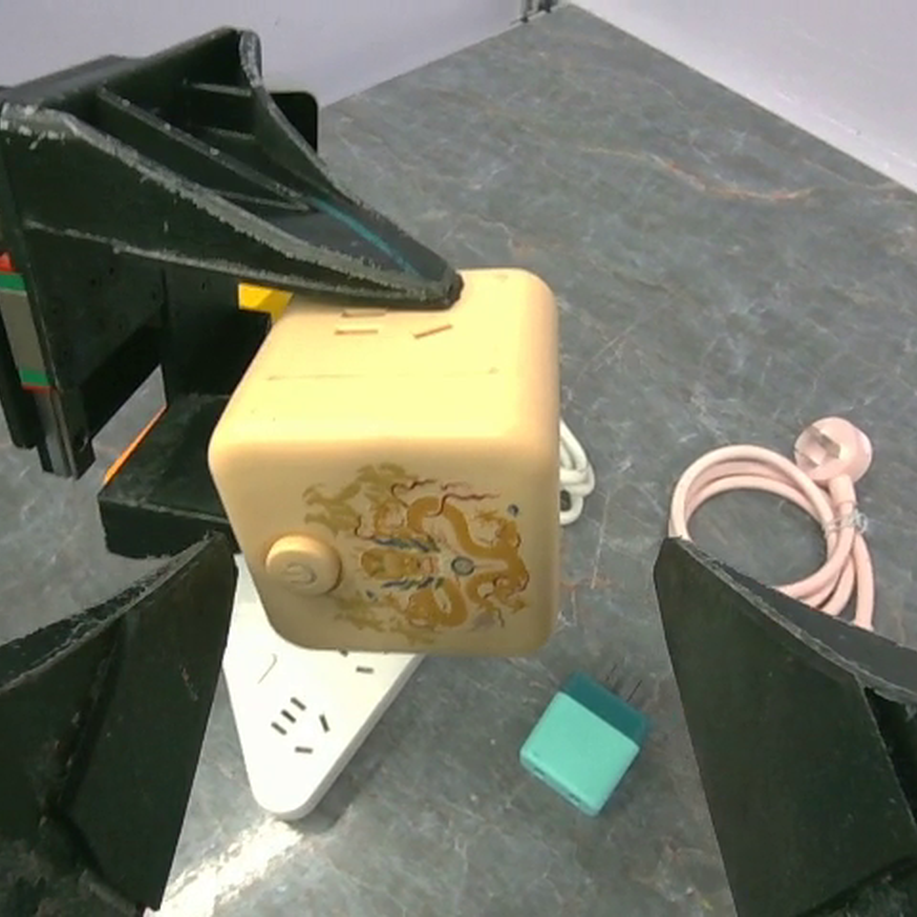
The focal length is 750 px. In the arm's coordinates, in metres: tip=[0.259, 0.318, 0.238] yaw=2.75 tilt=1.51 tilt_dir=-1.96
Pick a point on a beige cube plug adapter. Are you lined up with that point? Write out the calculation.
Beige cube plug adapter: pixel (384, 453)
Going straight down, the gripper lands at: (445, 565)
Error right in the image ≈ -0.007 m
Error up in the image ≈ -0.005 m (as if seen from straight overhead; perspective puts the point's pixel above the landing spot)
Image right, in the arm's axes = (cos(yaw), sin(yaw)) = (cos(2.75), sin(2.75)) = (-0.924, 0.382)
Image up, in the arm's axes = (-sin(yaw), cos(yaw)) = (-0.382, -0.924)
Move = error right * image right + error up * image up = -0.007 * (-0.924, 0.382) + (-0.005) * (-0.382, -0.924) = (0.008, 0.002) m
Target = tip + move = (0.259, 0.318) + (0.008, 0.002) = (0.267, 0.320) m
Distance to move = sqrt(0.008^2 + 0.002^2) = 0.008 m
Lined up (within 0.02 m)? 0.008 < 0.02, so yes
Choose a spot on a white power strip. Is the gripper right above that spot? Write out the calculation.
White power strip: pixel (308, 705)
Going straight down, the gripper lands at: (445, 565)
Error right in the image ≈ -0.069 m
Error up in the image ≈ 0.036 m (as if seen from straight overhead; perspective puts the point's pixel below the landing spot)
Image right, in the arm's axes = (cos(yaw), sin(yaw)) = (cos(2.75), sin(2.75)) = (-0.924, 0.382)
Image up, in the arm's axes = (-sin(yaw), cos(yaw)) = (-0.382, -0.924)
Move = error right * image right + error up * image up = -0.069 * (-0.924, 0.382) + 0.036 * (-0.382, -0.924) = (0.050, -0.060) m
Target = tip + move = (0.259, 0.318) + (0.050, -0.060) = (0.309, 0.258) m
Distance to move = sqrt(0.050^2 + (-0.060)^2) = 0.078 m
Lined up (within 0.02 m)? 0.078 >= 0.02, so no
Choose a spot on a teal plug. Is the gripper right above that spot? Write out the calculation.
Teal plug: pixel (587, 736)
Going straight down, the gripper lands at: (445, 565)
Error right in the image ≈ 0.050 m
Error up in the image ≈ 0.023 m (as if seen from straight overhead; perspective puts the point's pixel below the landing spot)
Image right, in the arm's axes = (cos(yaw), sin(yaw)) = (cos(2.75), sin(2.75)) = (-0.924, 0.382)
Image up, in the arm's axes = (-sin(yaw), cos(yaw)) = (-0.382, -0.924)
Move = error right * image right + error up * image up = 0.050 * (-0.924, 0.382) + 0.023 * (-0.382, -0.924) = (-0.055, -0.002) m
Target = tip + move = (0.259, 0.318) + (-0.055, -0.002) = (0.204, 0.316) m
Distance to move = sqrt((-0.055)^2 + (-0.002)^2) = 0.055 m
Lined up (within 0.02 m)? 0.055 >= 0.02, so no
